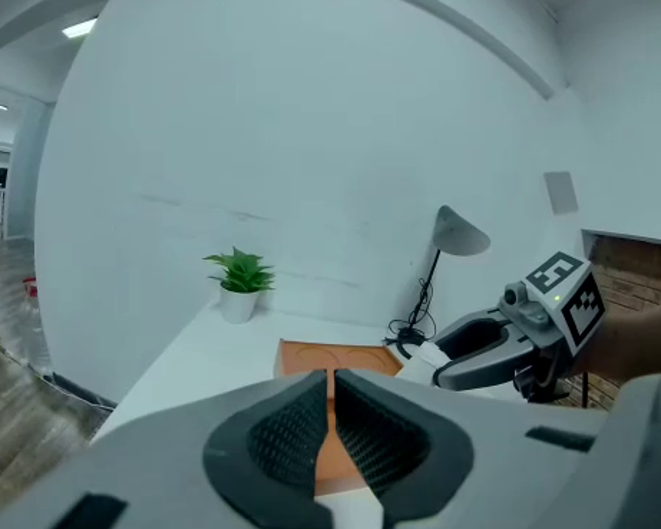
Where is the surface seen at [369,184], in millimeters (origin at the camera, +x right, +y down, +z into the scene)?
(126, -261, 674)

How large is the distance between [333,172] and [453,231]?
393 mm

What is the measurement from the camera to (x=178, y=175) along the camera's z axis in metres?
0.571

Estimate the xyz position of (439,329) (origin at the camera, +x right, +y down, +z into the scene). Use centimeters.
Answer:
(45.3, 26.8, 82.9)

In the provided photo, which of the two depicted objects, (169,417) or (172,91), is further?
(172,91)

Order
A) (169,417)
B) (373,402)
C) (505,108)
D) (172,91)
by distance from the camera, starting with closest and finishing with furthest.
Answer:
1. (169,417)
2. (373,402)
3. (172,91)
4. (505,108)

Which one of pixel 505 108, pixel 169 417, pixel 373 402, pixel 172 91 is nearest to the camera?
pixel 169 417

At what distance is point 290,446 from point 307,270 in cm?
63.6

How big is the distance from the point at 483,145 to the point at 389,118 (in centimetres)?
43.5

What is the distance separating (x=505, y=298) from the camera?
21.4 centimetres

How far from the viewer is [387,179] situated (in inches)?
26.82

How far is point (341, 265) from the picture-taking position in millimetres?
715

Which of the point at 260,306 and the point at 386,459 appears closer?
the point at 386,459

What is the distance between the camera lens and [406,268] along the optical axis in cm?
75.7

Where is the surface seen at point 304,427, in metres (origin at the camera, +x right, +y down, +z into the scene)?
(-0.011, 0.069, 0.078)

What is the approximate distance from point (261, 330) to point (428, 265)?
0.615 meters

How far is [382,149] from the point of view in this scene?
658 mm

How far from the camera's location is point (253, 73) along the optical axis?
1.775ft

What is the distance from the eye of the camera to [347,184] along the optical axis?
2.178ft

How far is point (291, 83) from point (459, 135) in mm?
635

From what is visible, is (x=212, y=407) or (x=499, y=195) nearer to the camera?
(x=212, y=407)

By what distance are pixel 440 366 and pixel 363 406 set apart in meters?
0.158

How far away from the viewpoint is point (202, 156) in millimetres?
574
